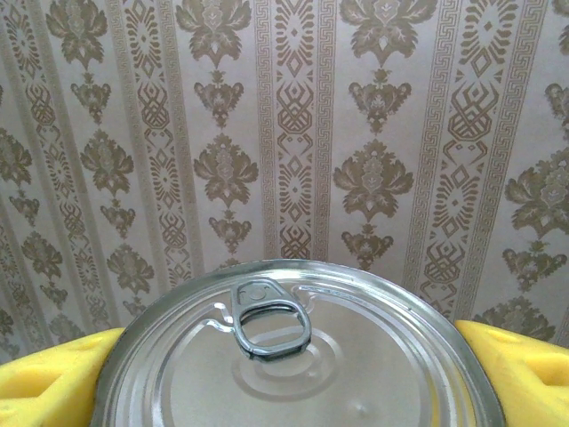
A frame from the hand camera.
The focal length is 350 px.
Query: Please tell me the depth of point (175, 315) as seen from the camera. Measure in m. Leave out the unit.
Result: 0.09
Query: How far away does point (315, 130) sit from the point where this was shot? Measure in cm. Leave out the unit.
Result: 30
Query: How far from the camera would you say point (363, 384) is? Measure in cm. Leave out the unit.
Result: 8
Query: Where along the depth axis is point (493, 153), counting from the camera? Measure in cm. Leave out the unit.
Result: 27
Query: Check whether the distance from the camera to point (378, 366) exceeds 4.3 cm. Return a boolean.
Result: true
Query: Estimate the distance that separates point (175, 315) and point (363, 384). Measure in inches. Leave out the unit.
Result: 2
